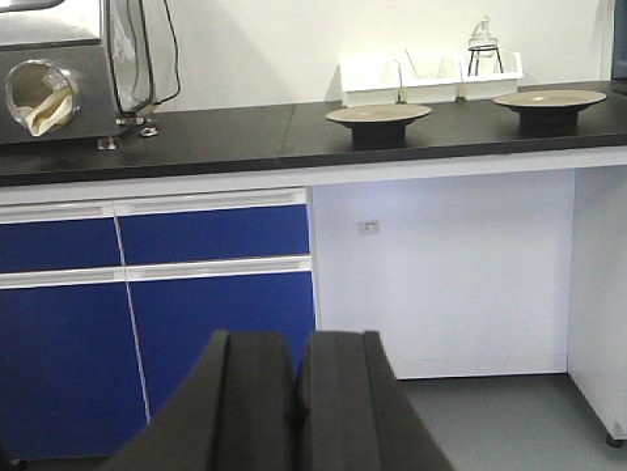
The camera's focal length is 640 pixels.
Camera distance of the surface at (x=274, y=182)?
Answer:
around 1.27 meters
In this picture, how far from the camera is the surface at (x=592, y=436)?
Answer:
around 1.58 meters
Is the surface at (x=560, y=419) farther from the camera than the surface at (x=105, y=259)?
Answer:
yes
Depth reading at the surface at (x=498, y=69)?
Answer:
around 1.78 meters
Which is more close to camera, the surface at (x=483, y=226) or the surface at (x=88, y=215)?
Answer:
the surface at (x=88, y=215)
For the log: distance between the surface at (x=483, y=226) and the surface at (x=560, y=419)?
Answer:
around 0.51 meters
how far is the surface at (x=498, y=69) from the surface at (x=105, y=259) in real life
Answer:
around 1.15 meters
